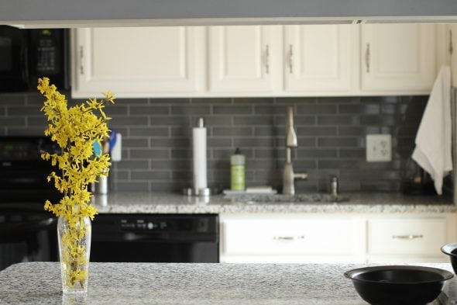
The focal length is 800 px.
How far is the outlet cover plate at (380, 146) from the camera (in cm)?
443.0
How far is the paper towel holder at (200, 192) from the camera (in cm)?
426.6
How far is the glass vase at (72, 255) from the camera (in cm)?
201.2
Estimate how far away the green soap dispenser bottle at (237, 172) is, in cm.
435.2
